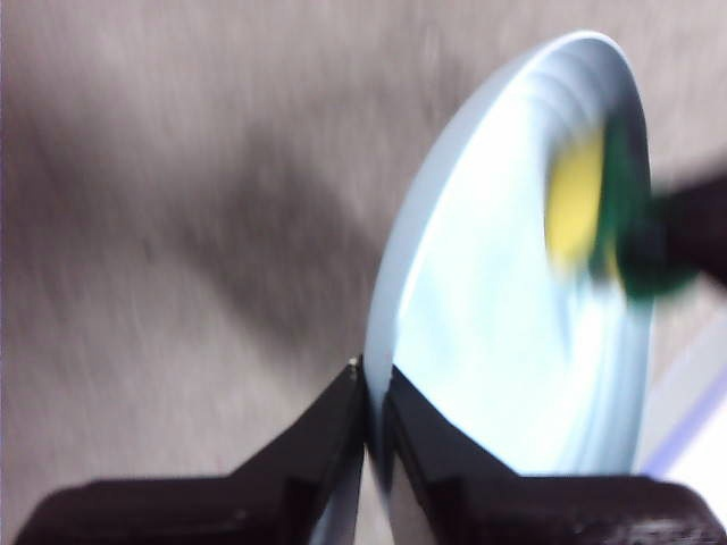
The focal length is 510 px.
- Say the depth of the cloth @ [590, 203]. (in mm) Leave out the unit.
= 192
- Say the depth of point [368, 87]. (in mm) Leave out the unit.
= 320
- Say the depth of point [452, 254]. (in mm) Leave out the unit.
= 151
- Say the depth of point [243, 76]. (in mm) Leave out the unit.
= 285
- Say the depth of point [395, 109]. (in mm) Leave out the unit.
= 326
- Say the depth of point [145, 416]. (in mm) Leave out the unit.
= 233
